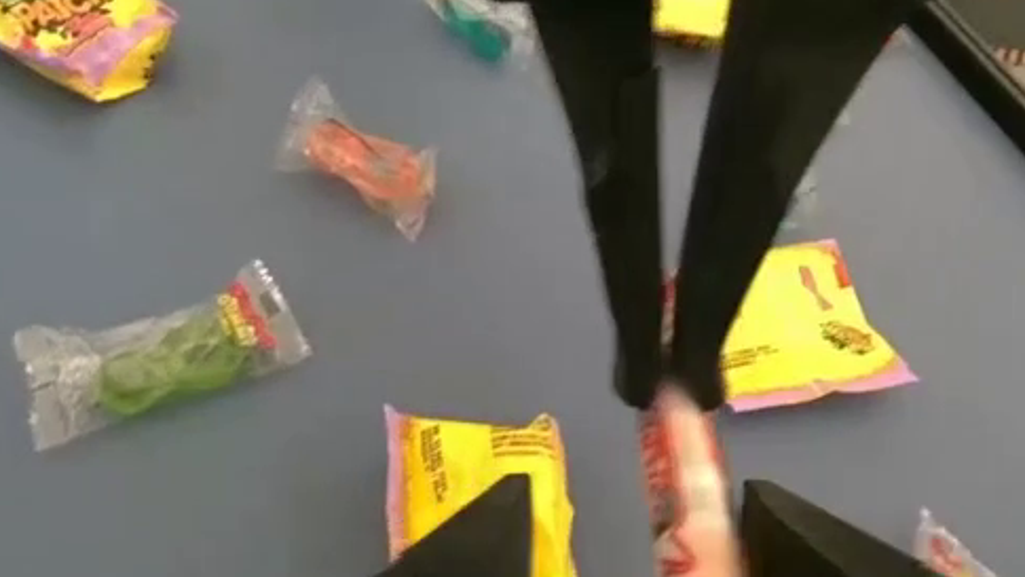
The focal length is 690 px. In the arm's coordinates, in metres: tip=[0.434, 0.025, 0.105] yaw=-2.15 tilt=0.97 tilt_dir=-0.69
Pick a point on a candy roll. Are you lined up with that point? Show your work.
Candy roll: pixel (690, 569)
Spot straight below the gripper: (644, 498)
Offset right in the image ≈ 0.002 m
Offset up in the image ≈ -0.016 m
Image right, in the arm's axes = (cos(yaw), sin(yaw)) = (cos(-2.15), sin(-2.15)) = (-0.547, -0.837)
Image up, in the arm's axes = (-sin(yaw), cos(yaw)) = (0.837, -0.547)
Move = offset right · image right + offset up · image up = 0.002 · (-0.547, -0.837) + (-0.016) · (0.837, -0.547) = (-0.014, 0.007) m
New position = tip + move = (0.434, 0.025) + (-0.014, 0.007) = (0.420, 0.032) m
Distance to move = √((-0.014)² + 0.007²) = 0.016 m
Lined up (within 0.02 m)? 0.016 < 0.02, so yes
